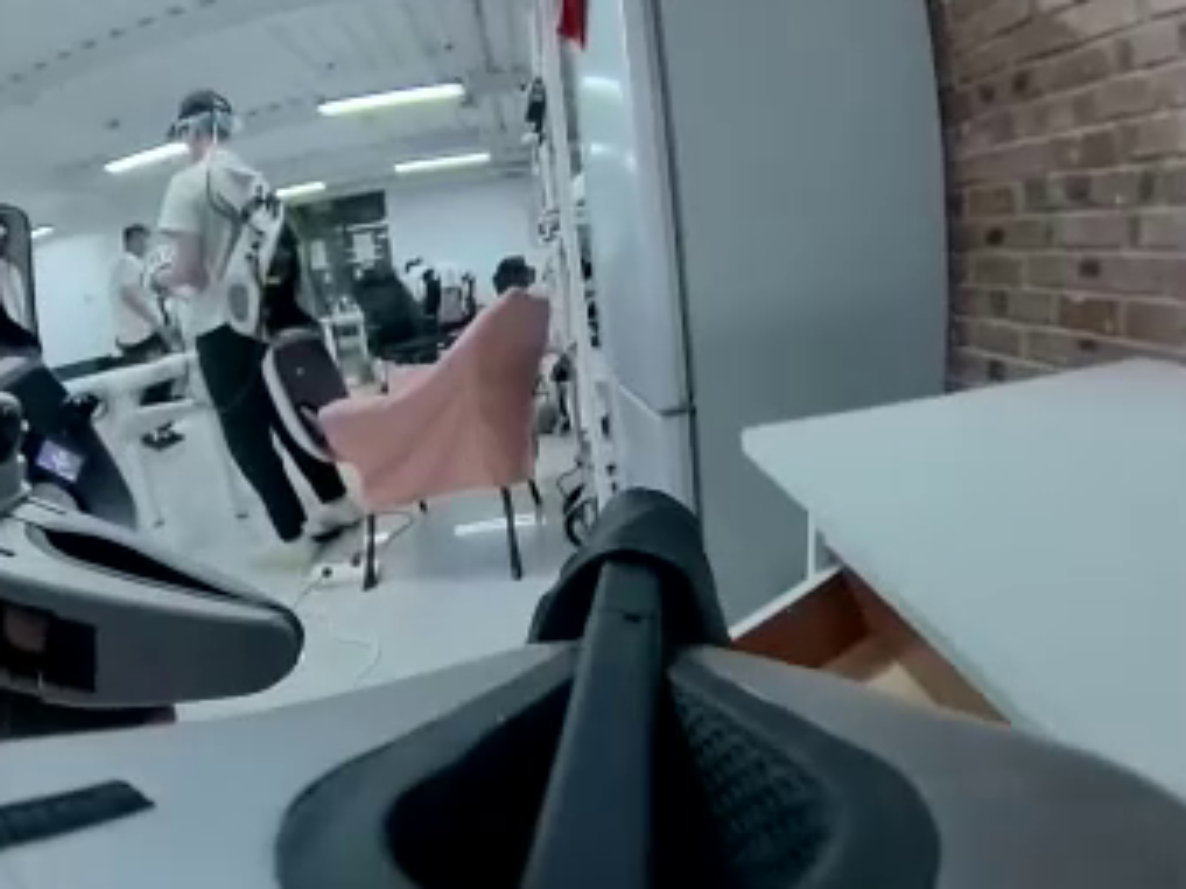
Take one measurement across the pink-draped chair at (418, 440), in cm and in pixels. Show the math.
Real size ~ 63.0 cm
Opposite edges: (329, 447), (535, 432)
Apparent size = sqrt((535 - 329)**2 + (447 - 432)**2) = 207 px
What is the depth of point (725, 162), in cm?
70.9
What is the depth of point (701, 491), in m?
0.80
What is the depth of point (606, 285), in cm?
102.9
